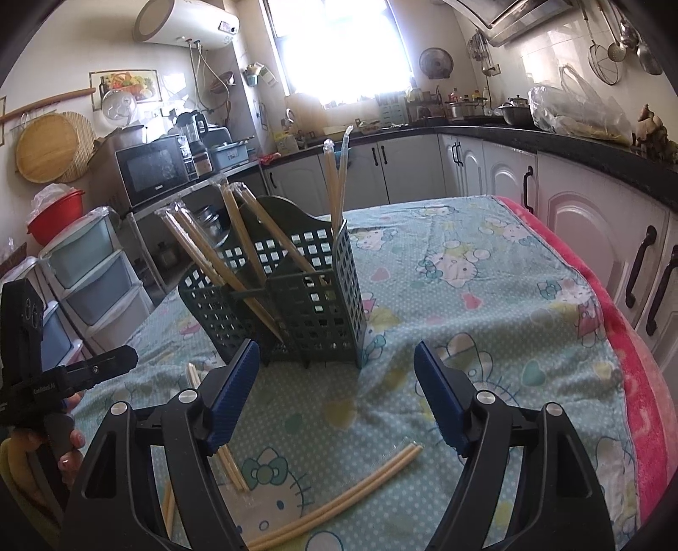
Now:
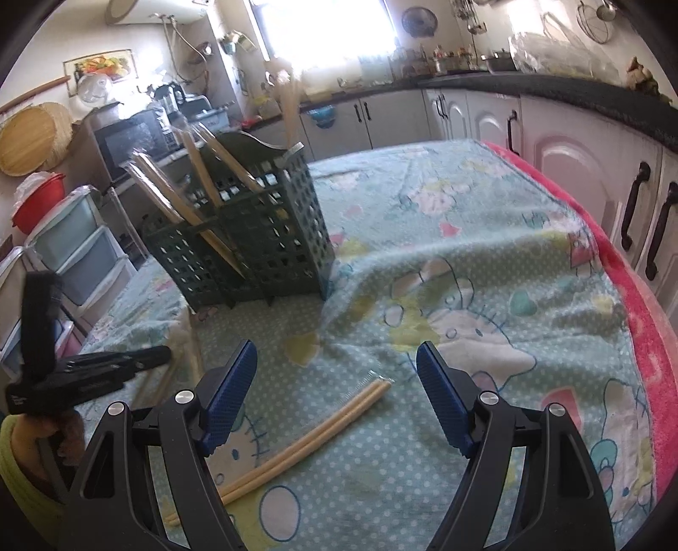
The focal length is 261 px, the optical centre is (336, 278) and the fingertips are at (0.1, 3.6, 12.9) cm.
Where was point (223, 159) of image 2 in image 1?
[264, 223]
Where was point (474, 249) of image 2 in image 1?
[495, 325]
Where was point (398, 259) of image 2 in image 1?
[428, 334]
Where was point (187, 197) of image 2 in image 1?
[225, 255]
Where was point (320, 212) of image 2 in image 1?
[357, 284]
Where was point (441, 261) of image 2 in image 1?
[466, 337]
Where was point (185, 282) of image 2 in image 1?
[220, 337]
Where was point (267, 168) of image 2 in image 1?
[309, 238]
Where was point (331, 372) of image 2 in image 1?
[369, 436]
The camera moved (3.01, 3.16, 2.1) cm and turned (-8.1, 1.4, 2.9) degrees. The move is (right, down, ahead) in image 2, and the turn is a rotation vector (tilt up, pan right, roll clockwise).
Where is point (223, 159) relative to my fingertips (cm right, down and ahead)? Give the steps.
In image 1: (264, 223)
Lens distortion: too large to triangulate
Estimated depth ≈ 21.9 cm
Right of the camera ≈ -11.2 cm
Down from the camera ≈ -11.8 cm
Offset = (right, down, depth) − fingertips = (-11.2, -11.8, 21.9) − (0.1, 3.6, 12.9) = (-11.3, -15.4, 9.0) cm
Between the fingers? no
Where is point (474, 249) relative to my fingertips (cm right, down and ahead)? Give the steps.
In image 1: (495, 325)
Lens distortion: too large to triangulate
Estimated depth ≈ 20.5 cm
Right of the camera ≈ 12.1 cm
Down from the camera ≈ -2.6 cm
Offset = (right, down, depth) − fingertips = (12.1, -2.6, 20.5) − (0.1, 3.6, 12.9) = (12.0, -6.2, 7.6) cm
Between the fingers? no
